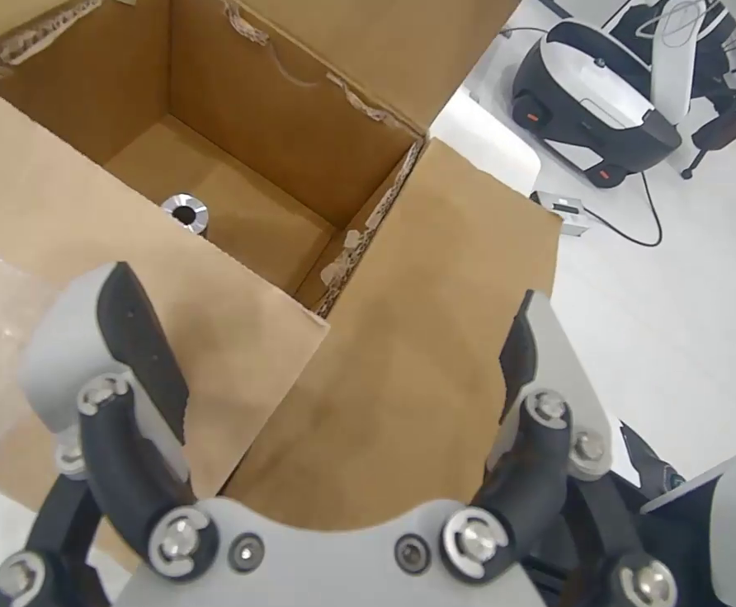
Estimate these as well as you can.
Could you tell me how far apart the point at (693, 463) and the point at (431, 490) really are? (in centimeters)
Around 181.5 centimeters.
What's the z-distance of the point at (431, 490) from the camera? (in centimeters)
It's roughly 19.6 centimeters from the lens.
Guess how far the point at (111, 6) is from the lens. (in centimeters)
22.4 centimeters or so.
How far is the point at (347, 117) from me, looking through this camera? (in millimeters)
About 306 millimeters from the camera.
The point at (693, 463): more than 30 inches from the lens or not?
yep
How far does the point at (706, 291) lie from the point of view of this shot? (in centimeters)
Estimated at 189.2 centimeters.
